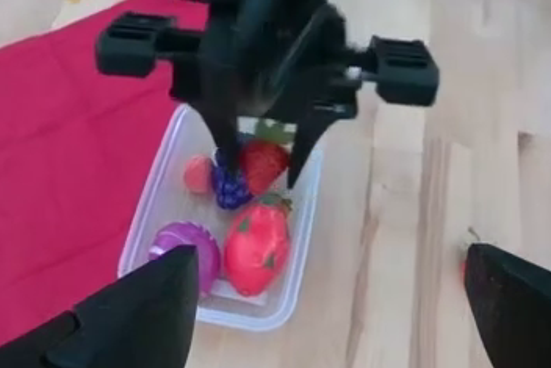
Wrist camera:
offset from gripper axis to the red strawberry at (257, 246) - 3 cm to the left, 11 cm down
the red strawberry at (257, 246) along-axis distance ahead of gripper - 23 cm
